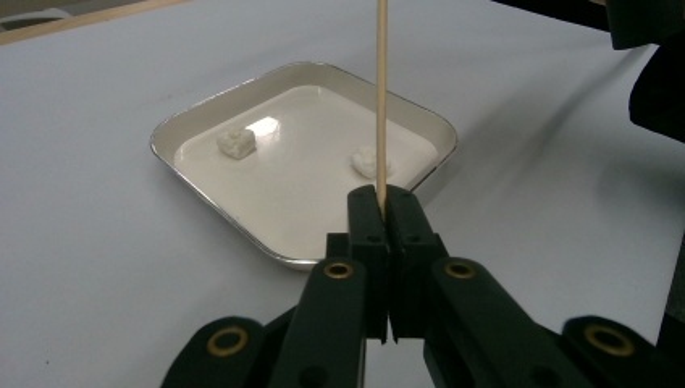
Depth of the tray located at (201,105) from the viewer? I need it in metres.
0.233 metres
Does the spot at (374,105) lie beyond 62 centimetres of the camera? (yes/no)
No
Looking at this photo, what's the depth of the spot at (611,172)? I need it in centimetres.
23.4 centimetres
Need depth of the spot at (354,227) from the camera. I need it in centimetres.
8.4 centimetres
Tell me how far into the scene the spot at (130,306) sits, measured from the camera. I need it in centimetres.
15.5 centimetres
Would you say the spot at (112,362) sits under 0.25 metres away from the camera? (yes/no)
Yes
